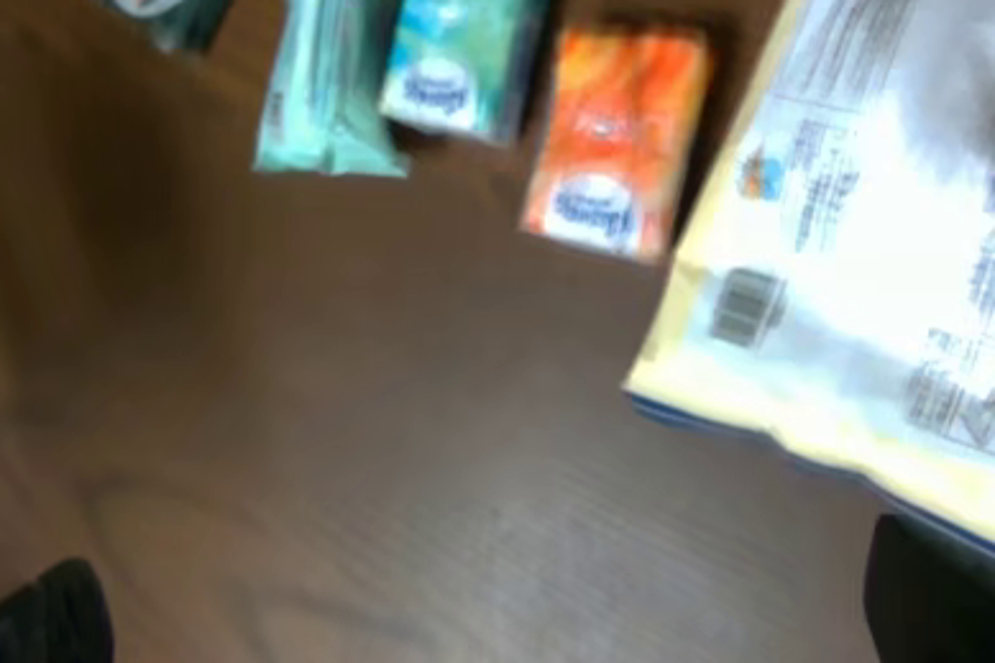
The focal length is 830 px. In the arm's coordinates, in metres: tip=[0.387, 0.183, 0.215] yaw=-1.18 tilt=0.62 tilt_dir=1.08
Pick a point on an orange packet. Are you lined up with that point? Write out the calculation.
Orange packet: pixel (630, 75)
Where the gripper would land if lowered vertically: (715, 426)
Offset right in the picture ≈ -0.024 m
Offset up in the picture ≈ 0.117 m
Picture right, in the arm's axes = (cos(yaw), sin(yaw)) = (cos(-1.18), sin(-1.18)) = (0.381, -0.925)
Picture up, in the arm's axes = (-sin(yaw), cos(yaw)) = (0.925, 0.381)
Move = offset right * picture right + offset up * picture up = -0.024 * (0.381, -0.925) + 0.117 * (0.925, 0.381) = (0.099, 0.067) m
Goal = tip + move = (0.387, 0.183) + (0.099, 0.067) = (0.486, 0.250) m
Distance to move = sqrt(0.099^2 + 0.067^2) = 0.120 m
Lined up (within 0.02 m)? 0.120 >= 0.02, so no
